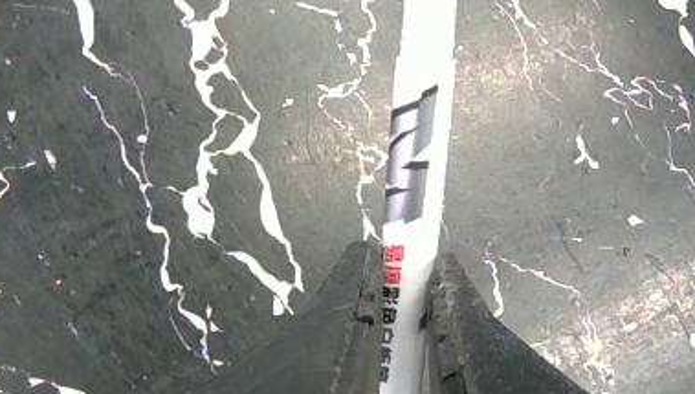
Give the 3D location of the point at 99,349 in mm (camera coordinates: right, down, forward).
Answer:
(-96, 59, 322)

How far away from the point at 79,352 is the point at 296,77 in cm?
13.9

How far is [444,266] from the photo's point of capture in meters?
0.131

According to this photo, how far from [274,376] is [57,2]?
289 mm

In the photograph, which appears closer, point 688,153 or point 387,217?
point 387,217

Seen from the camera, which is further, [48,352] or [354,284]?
[48,352]

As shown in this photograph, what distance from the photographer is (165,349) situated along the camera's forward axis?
322 millimetres

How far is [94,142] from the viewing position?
0.330 metres

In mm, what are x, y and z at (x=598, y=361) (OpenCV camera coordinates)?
(103, 67, 317)

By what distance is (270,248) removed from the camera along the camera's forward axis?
325 mm

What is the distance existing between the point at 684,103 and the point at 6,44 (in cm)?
28.4

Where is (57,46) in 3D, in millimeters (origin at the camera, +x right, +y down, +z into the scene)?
(-118, -62, 334)

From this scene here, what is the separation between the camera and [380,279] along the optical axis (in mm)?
128

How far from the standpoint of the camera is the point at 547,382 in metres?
0.085

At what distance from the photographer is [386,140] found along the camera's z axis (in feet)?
1.074

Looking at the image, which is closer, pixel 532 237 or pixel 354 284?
pixel 354 284

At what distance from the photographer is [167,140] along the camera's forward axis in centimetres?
32.9

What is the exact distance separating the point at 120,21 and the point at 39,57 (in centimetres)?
3.6

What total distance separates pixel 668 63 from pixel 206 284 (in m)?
0.214

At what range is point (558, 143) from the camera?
326 millimetres

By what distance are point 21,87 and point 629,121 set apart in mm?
252
